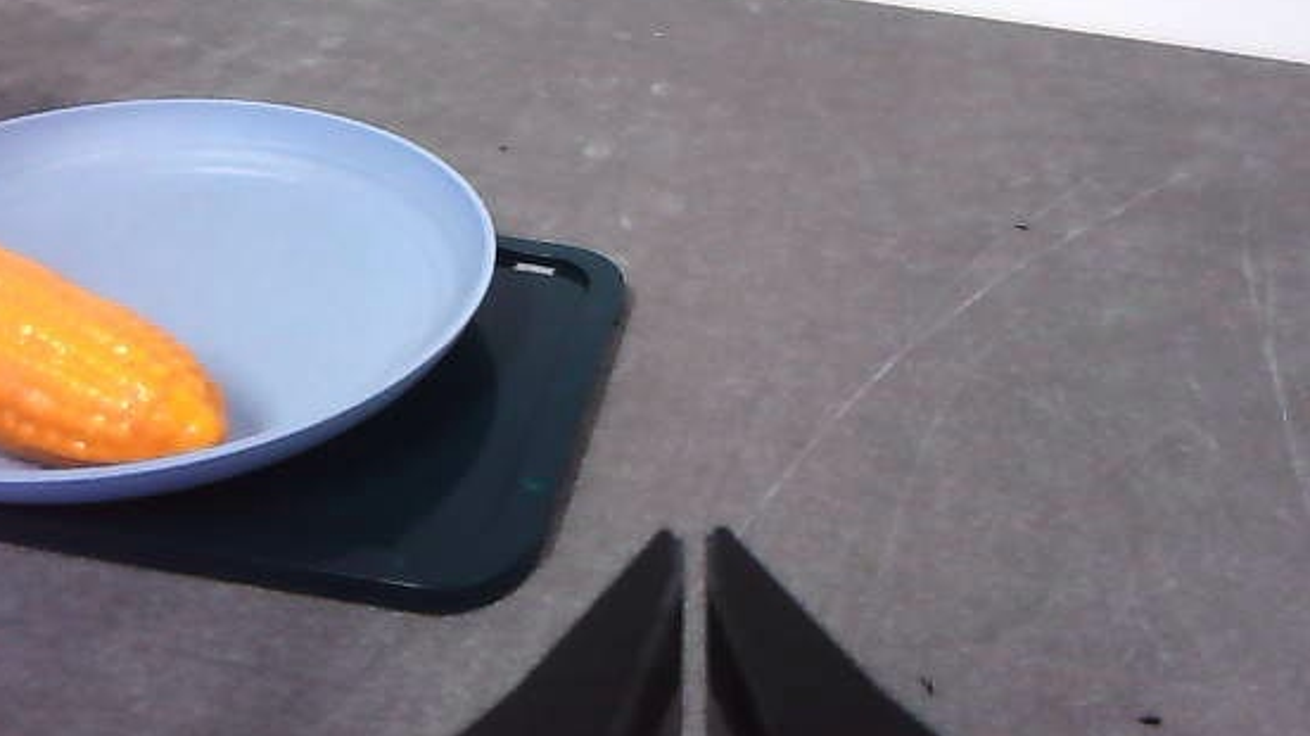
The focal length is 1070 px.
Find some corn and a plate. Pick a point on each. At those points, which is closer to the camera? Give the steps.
Corn: pixel (34, 364), depth ≈ 25.8 cm
Plate: pixel (302, 245), depth ≈ 36.8 cm
Compare the depths: 25.8 < 36.8
Closer: corn
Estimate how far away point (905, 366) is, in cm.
36.7
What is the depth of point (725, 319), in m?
0.380
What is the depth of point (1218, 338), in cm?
40.5
